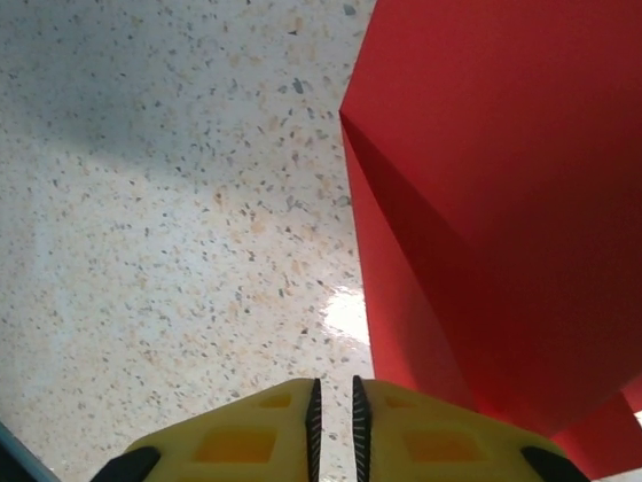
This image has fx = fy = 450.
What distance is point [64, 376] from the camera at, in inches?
10.2 inches
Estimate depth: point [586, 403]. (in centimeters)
10.2 centimeters
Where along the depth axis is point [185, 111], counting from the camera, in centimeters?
16.8 centimeters
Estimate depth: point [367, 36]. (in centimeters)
12.3 centimeters
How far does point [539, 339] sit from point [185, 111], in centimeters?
14.0 centimeters
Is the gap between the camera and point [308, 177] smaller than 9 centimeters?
no
